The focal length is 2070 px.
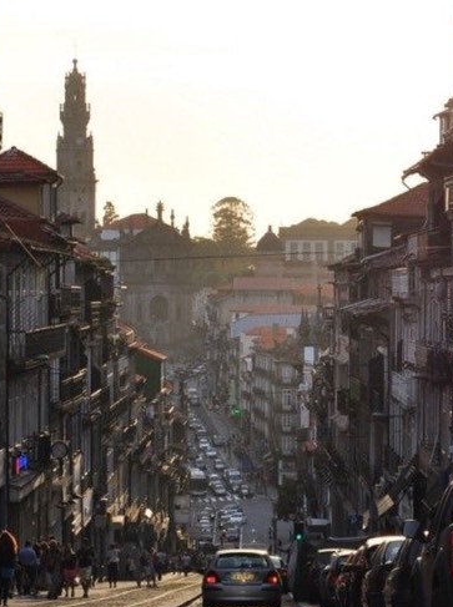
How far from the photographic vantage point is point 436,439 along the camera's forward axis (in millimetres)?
67247

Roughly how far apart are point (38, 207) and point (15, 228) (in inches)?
166

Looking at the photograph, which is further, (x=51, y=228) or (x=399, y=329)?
(x=399, y=329)

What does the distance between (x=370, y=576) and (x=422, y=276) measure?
153ft

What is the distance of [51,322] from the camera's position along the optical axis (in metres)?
67.9

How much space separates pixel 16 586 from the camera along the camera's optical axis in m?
49.4

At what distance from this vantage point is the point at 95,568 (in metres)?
75.6

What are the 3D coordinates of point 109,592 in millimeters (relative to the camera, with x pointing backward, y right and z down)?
(-53095, -3014, 7439)

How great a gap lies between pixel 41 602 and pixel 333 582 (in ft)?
21.4

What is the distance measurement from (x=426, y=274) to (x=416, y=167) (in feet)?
12.7

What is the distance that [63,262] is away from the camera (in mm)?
70711

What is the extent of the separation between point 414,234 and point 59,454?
56.6 feet

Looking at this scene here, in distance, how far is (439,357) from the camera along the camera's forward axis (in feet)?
210

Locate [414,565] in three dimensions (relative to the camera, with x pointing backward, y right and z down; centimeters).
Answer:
(-1838, 167, 233)

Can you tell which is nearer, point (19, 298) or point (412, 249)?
point (19, 298)

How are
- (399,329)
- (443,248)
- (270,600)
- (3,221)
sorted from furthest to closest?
(399,329)
(443,248)
(3,221)
(270,600)

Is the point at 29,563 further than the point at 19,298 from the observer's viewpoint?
No

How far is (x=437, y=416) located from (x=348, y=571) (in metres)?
36.1

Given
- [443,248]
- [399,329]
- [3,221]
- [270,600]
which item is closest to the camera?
[270,600]

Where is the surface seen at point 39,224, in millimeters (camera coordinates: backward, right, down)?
(-65580, -5945, -2497)

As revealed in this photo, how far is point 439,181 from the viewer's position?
70.5 m

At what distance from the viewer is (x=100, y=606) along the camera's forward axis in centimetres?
3763

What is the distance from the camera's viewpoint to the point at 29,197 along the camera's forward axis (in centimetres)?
6820
